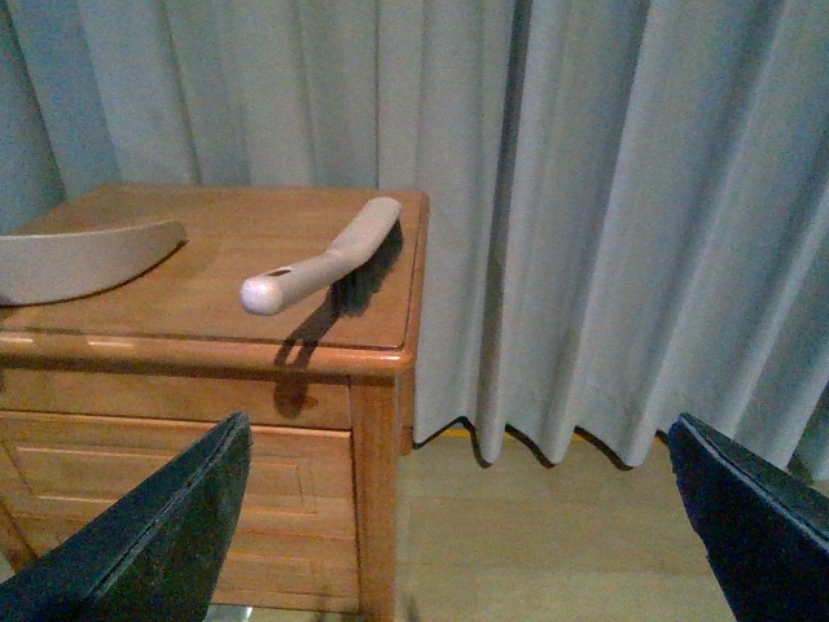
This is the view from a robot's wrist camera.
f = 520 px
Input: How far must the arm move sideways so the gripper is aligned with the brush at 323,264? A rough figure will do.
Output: Left 7 cm.
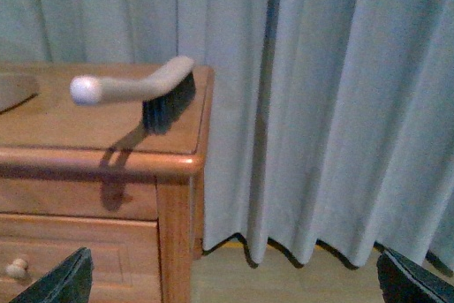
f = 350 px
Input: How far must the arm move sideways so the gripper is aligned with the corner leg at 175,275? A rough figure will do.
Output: Left 5 cm.
